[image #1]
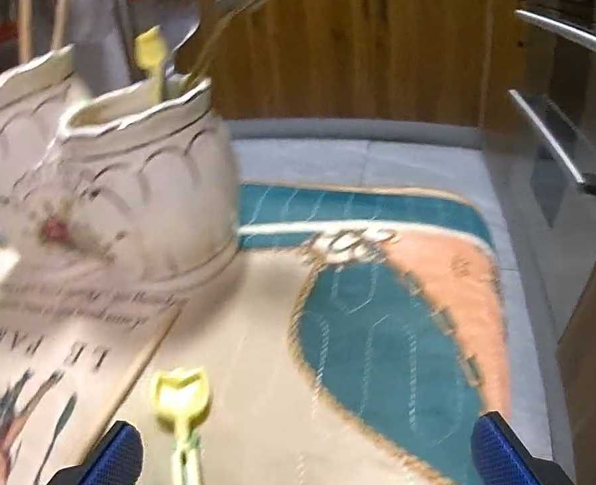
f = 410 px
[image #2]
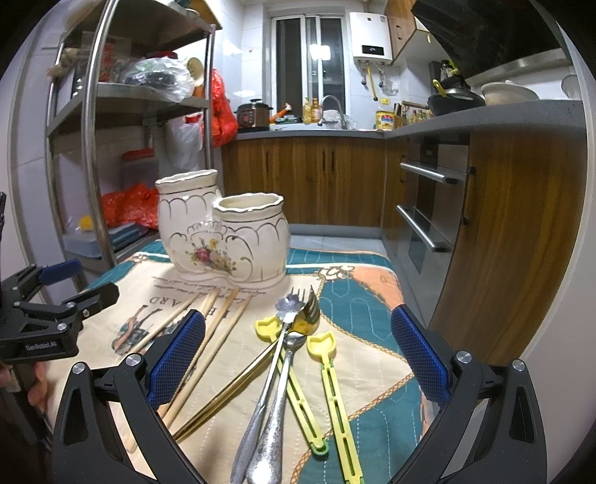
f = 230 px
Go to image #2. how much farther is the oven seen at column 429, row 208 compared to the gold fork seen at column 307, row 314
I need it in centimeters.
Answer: 52.8
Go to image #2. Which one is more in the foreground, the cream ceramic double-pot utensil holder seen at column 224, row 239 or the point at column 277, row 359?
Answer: point at column 277, row 359
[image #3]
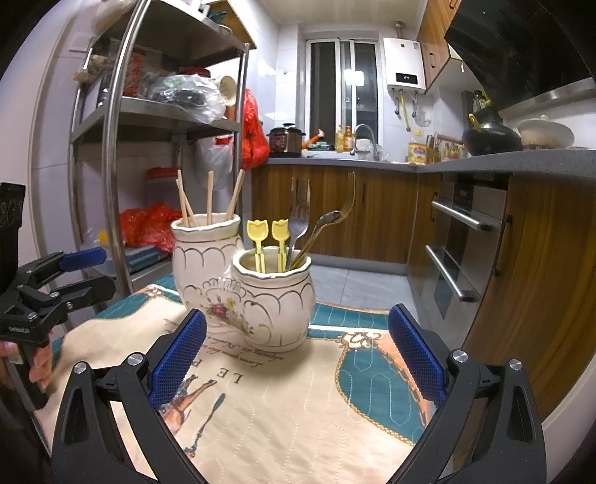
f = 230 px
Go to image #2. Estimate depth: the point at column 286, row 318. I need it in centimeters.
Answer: 19.6
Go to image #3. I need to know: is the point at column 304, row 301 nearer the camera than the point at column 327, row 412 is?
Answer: no
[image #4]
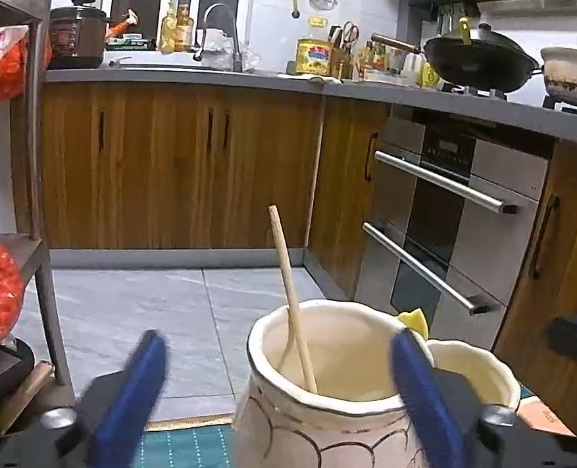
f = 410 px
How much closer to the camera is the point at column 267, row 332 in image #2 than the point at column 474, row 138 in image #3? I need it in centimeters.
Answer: 51.6
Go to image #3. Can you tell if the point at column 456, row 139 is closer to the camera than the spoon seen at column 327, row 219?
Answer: no
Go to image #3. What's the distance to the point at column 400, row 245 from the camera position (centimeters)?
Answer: 149.7
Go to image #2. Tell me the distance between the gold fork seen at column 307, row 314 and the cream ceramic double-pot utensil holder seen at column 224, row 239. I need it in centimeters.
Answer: 11.8
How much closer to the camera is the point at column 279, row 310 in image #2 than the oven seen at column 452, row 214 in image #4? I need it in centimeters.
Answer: 64.2
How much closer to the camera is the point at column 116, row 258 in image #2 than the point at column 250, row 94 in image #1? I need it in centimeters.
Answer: 114.8
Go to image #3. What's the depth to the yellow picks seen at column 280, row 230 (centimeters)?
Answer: 26.8
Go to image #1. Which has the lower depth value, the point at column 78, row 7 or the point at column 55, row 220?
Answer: point at column 55, row 220
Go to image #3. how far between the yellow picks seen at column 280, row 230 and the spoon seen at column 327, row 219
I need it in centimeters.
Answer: 6.1
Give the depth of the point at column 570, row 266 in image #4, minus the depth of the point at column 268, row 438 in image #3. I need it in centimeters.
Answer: 41.5
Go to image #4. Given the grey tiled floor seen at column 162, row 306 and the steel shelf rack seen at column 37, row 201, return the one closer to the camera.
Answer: steel shelf rack
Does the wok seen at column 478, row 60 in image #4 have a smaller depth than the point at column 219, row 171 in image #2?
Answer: yes
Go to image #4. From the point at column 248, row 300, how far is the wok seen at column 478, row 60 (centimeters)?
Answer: 111.3
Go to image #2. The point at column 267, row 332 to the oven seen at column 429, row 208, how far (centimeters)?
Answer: 75.9
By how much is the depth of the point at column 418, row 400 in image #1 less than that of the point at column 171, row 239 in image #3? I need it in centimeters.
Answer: 43.4
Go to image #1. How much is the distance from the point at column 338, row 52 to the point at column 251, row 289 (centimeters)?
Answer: 141.1
